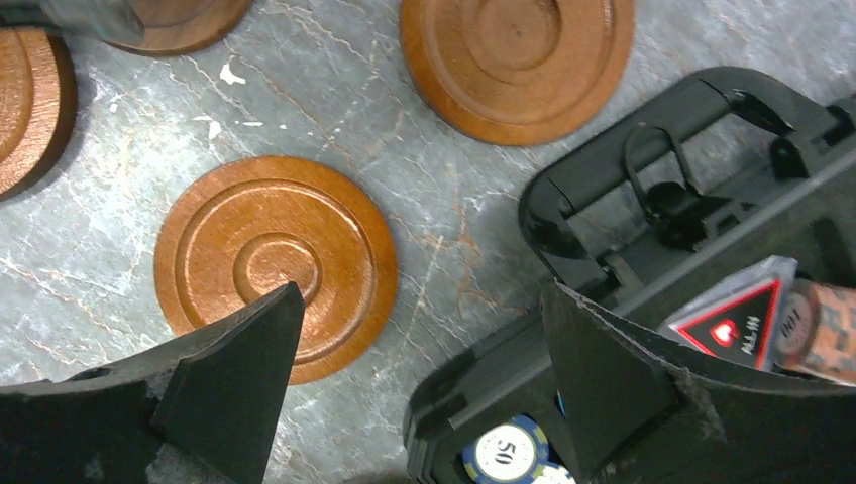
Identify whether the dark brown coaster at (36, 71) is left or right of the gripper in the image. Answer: Left
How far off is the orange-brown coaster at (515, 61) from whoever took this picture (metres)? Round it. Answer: 0.20 metres
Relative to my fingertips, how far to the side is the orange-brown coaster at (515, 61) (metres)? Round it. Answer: Right by 0.04 metres
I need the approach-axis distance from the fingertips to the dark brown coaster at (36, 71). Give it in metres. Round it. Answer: 0.08 metres
